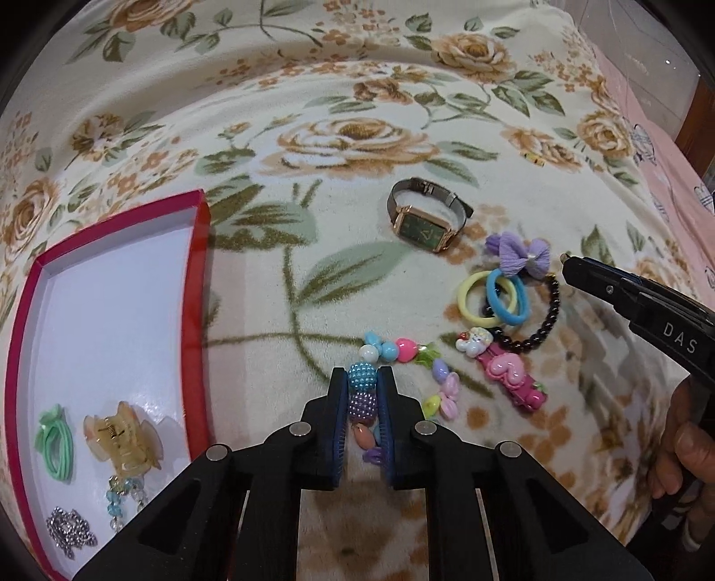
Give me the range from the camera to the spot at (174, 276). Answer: 6.0 in
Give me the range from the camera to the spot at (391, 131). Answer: 9.5 in
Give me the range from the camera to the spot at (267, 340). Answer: 5.5 in
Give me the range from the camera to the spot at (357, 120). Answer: 9.8 in
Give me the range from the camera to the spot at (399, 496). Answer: 3.9 in
